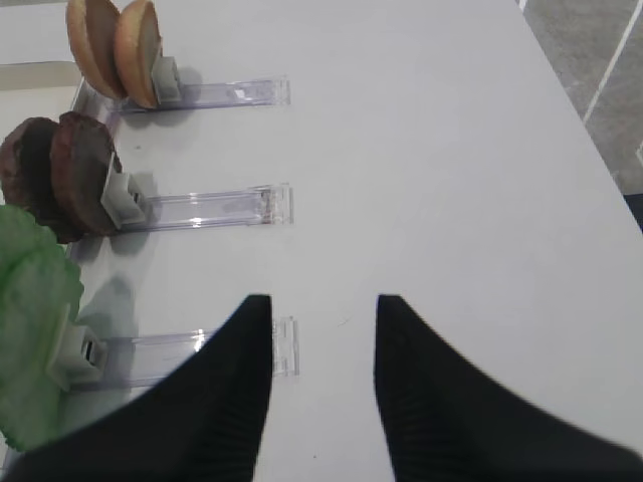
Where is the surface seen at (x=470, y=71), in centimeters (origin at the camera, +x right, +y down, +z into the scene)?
(14.9, -15.7, 50.2)

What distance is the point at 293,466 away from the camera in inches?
11.02

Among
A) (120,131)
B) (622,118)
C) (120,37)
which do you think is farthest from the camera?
(622,118)

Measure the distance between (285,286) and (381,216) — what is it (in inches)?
3.83

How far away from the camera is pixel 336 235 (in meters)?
0.375

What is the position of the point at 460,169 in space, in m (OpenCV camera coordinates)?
(0.117, -0.049, 0.422)

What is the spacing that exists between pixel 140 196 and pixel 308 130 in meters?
0.163

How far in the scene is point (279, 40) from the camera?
0.533m

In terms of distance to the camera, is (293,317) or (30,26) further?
(30,26)

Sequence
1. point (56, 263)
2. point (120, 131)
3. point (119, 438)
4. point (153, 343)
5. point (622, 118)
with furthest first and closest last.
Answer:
point (622, 118)
point (120, 131)
point (153, 343)
point (56, 263)
point (119, 438)

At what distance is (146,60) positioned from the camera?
0.398 meters

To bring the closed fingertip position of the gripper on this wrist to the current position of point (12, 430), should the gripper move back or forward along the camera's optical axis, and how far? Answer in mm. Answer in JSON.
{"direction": "forward", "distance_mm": 106}

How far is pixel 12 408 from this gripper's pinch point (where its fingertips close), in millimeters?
185

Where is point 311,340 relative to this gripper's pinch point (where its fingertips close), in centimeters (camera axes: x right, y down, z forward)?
(-0.8, 4.3, 20.3)

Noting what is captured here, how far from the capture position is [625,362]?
0.321 meters

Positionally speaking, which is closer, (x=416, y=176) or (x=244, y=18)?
(x=416, y=176)

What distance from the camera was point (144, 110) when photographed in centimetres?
45.9

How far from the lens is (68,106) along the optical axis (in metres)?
0.454

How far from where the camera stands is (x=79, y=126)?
12.27 inches

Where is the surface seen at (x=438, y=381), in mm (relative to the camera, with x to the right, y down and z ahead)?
(18, 25, 79)

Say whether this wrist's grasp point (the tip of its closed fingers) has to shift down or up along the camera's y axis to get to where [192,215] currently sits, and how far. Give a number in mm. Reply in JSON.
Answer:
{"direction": "up", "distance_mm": 41}

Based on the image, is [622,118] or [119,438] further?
[622,118]

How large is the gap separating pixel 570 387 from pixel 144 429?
31.3 cm

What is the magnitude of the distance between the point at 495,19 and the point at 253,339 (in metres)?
0.565

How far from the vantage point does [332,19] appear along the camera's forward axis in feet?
1.827

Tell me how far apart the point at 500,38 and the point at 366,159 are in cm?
23.7

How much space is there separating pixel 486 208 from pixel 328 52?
0.809 ft
